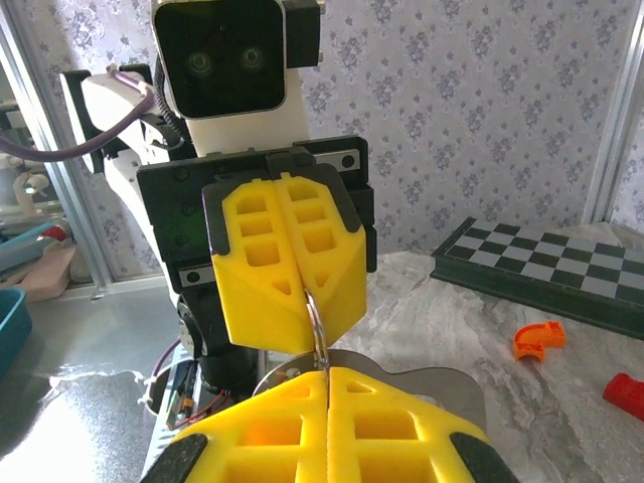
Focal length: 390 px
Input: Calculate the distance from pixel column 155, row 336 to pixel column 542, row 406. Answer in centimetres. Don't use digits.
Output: Fifty-two centimetres
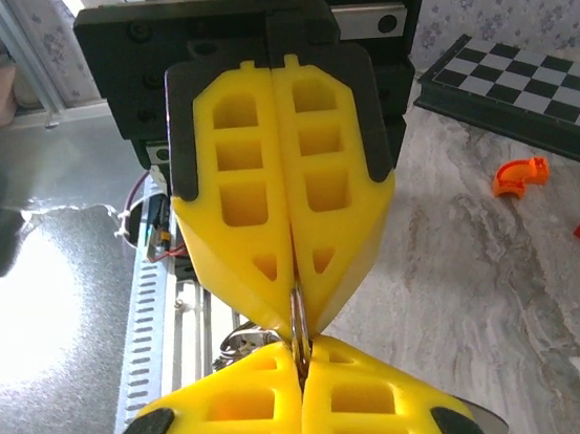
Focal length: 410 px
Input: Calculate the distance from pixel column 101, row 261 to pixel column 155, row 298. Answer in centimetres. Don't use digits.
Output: Nine centimetres
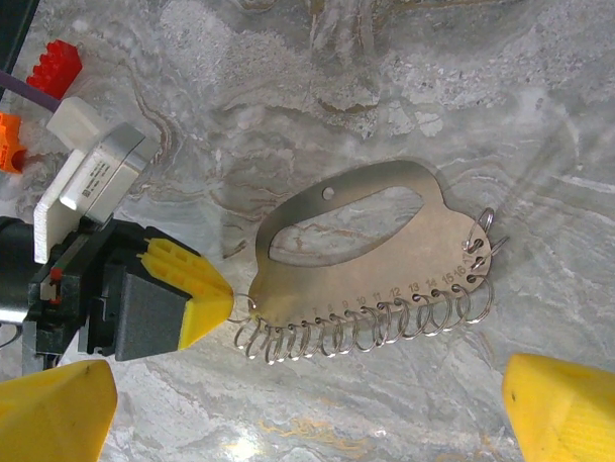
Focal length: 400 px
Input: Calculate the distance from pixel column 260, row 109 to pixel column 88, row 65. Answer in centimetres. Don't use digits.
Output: Twenty-four centimetres
